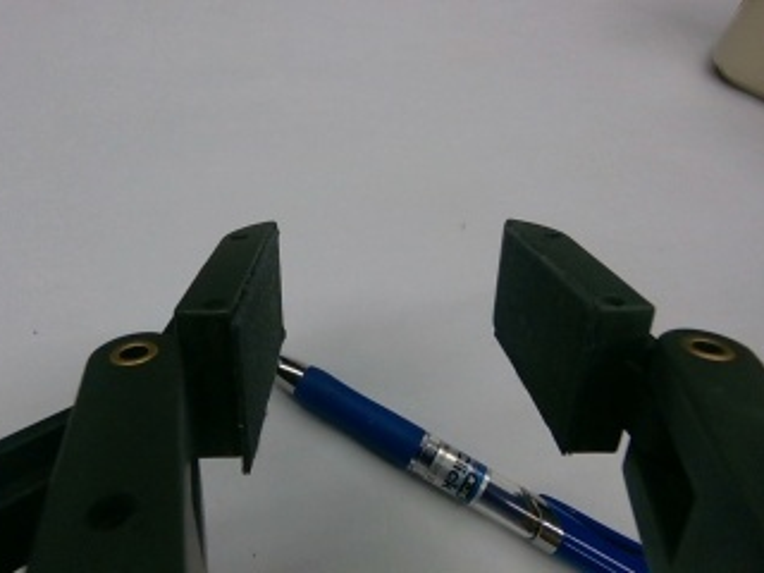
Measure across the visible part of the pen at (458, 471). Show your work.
Physical size ≈ 1.1 cm
Edges: (447, 492), (467, 457)
Size in the image = √((467 - 447)² + (492 - 457)²) = 40 px
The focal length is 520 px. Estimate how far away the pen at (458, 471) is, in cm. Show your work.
Distance = focal length · physical size / size in the image = 520 · 1.1 / 40 = 14.3 cm
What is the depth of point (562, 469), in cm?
15.4
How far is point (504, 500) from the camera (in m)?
0.14
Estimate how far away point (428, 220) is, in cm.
20.9
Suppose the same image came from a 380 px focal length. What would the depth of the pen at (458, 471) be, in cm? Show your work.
Distance = focal length · physical size / size in the image = 380 · 1.1 / 40 = 10.5 cm
